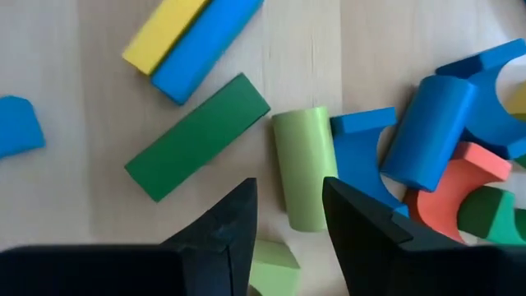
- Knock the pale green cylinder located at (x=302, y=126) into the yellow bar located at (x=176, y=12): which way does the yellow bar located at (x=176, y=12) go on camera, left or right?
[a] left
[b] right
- [a] left
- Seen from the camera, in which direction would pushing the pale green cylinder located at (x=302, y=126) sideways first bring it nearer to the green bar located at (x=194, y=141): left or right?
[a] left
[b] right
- [a] left
